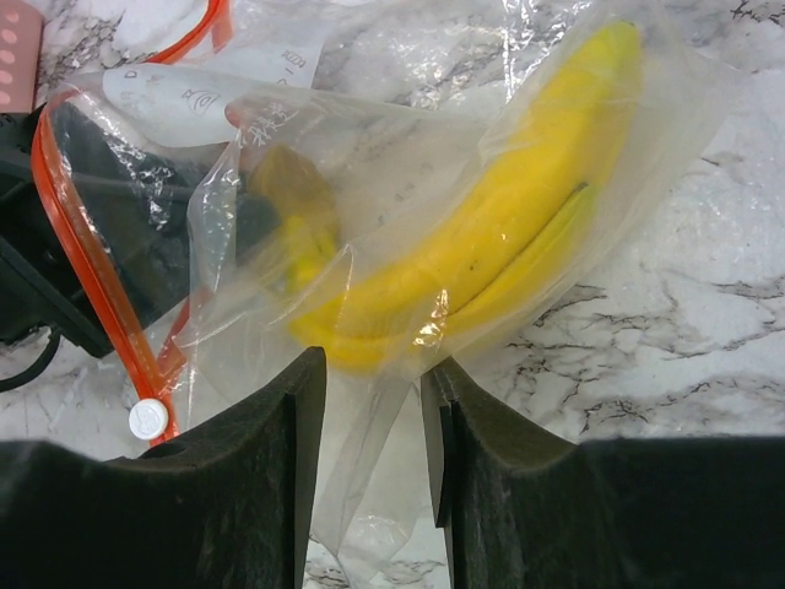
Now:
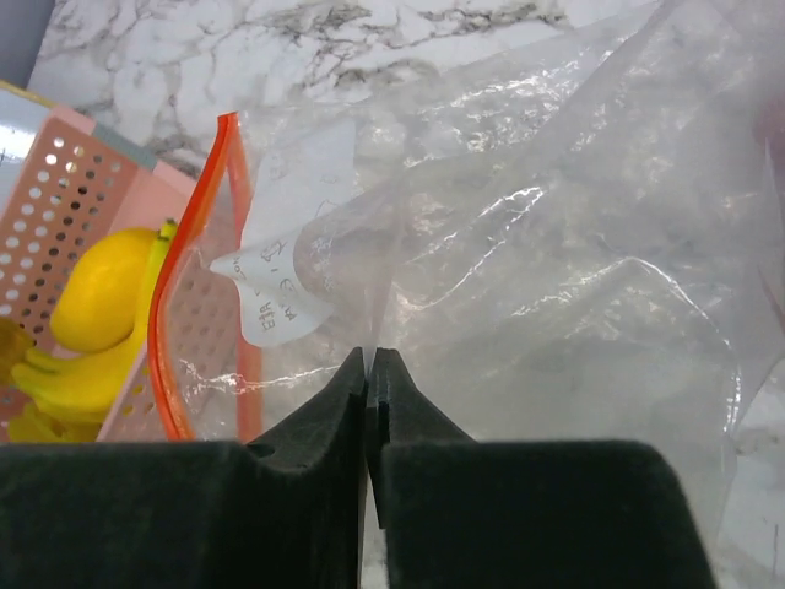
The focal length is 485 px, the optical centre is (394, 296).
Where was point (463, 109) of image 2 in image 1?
out of view
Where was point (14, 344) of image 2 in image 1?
out of view
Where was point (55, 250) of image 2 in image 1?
out of view
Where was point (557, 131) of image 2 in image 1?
out of view
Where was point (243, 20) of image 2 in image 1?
out of view
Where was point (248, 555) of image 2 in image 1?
on the gripper
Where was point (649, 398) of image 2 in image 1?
out of view
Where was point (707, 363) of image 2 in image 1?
out of view
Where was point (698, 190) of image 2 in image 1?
out of view
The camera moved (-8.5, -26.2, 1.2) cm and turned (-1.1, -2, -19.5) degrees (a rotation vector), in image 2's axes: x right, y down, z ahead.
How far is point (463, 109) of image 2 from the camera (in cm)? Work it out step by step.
In image 1: out of view, so can't triangulate
Estimated depth ≈ 31.4 cm
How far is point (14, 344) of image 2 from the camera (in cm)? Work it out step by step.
In image 1: out of view, so can't triangulate
Estimated depth ≈ 34.1 cm
